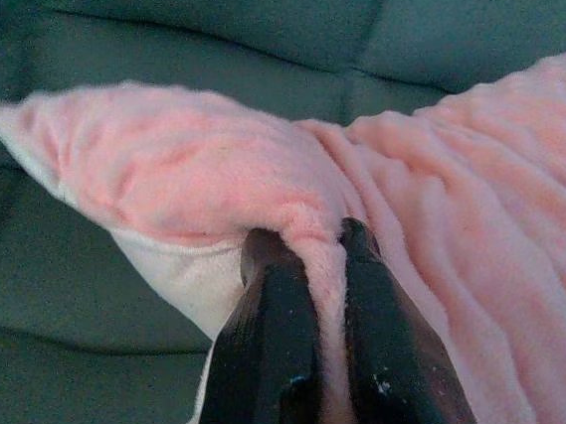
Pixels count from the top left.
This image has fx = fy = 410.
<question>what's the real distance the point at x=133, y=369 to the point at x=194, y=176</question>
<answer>16 inches.</answer>
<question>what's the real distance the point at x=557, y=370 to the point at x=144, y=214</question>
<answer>4 inches.</answer>
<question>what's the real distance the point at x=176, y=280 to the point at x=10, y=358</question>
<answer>16 inches.</answer>
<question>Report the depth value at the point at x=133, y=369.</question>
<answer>17 inches.</answer>
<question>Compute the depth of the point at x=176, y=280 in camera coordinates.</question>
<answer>5 inches.</answer>
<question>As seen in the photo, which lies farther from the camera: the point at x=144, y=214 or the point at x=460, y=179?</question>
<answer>The point at x=460, y=179.</answer>
